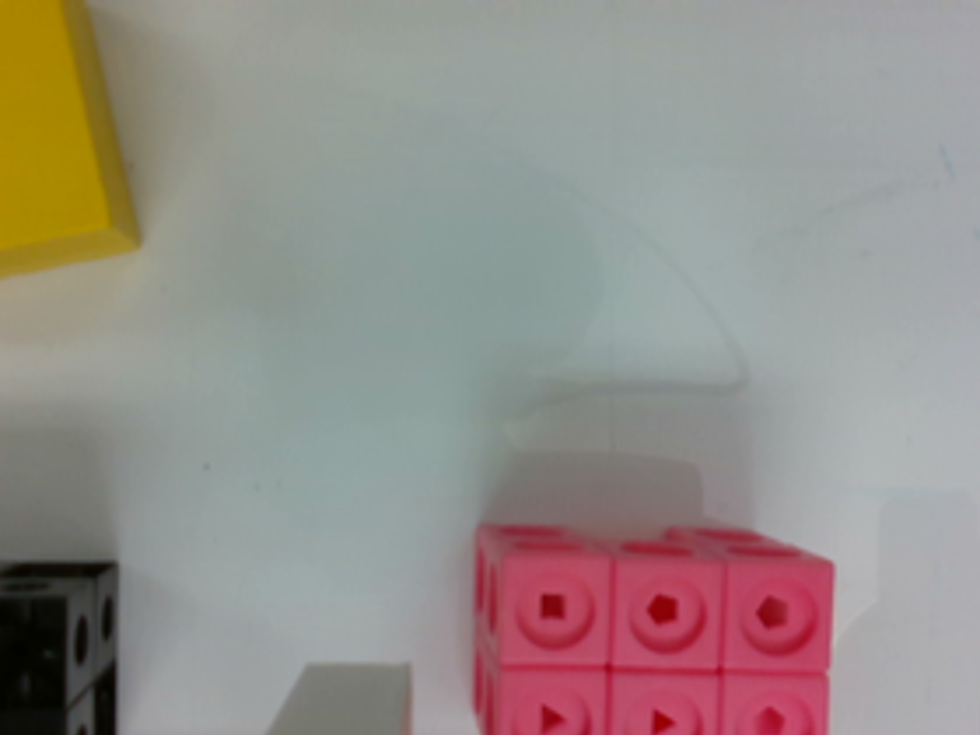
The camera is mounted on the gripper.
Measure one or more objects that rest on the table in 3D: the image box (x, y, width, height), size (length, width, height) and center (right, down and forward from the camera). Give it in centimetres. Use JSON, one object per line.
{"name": "pink cube block", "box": [476, 525, 136, 140], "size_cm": [2.1, 2.0, 3.9], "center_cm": [0.8, 4.1, 20.2]}

